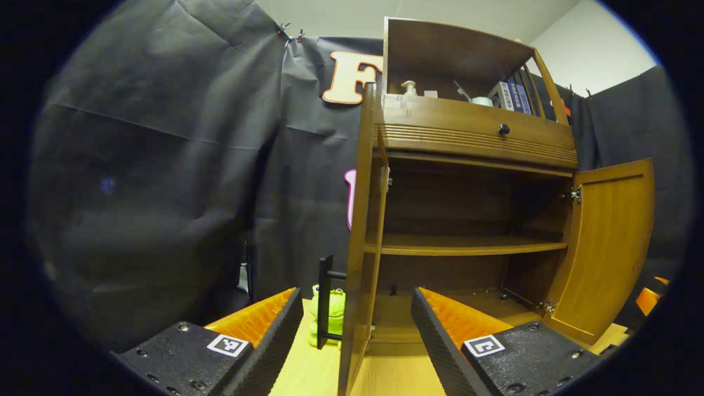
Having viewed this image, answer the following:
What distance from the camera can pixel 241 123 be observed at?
1.863ft

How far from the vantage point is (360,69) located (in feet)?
2.79

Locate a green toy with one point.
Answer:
(333,312)

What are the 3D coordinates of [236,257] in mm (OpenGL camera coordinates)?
(-368, -216, -625)

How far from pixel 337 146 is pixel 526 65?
0.88m

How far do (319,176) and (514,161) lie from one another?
0.66 m

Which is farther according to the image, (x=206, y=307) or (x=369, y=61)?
(x=369, y=61)

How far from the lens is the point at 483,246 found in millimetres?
450

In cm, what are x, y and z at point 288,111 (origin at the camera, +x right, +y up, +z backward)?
(-24.6, 37.0, -77.5)

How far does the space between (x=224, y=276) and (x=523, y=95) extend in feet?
4.14

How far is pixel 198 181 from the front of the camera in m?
0.45

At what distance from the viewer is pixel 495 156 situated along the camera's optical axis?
0.42 m

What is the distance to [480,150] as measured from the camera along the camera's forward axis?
16.73 inches

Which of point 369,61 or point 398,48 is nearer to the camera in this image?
point 398,48

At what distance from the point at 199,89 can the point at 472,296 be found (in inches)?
47.56

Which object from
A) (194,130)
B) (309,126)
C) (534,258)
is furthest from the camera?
(309,126)

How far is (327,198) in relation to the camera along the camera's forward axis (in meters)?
0.85

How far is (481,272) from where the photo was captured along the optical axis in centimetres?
77.2

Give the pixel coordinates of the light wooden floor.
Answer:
(394,384)

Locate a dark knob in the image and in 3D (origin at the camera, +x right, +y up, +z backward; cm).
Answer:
[505,130], at (34.7, 17.2, -40.2)
